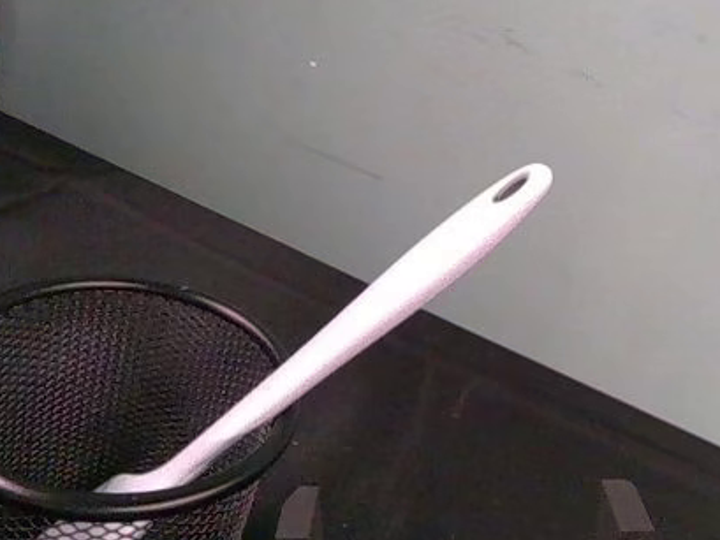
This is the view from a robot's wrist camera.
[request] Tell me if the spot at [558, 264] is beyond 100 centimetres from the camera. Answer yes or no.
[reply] No
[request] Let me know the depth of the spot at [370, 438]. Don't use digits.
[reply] Thirty-four centimetres
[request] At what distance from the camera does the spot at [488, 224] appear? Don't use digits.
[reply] Seventeen centimetres
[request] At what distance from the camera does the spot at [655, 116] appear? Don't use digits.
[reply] Sixty-three centimetres
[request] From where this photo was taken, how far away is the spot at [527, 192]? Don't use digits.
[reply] Seventeen centimetres
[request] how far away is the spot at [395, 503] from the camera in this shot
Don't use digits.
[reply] Thirty-one centimetres
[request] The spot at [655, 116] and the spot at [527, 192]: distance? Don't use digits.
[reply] Fifty-three centimetres
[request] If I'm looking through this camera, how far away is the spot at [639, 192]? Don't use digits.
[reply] Sixty-six centimetres
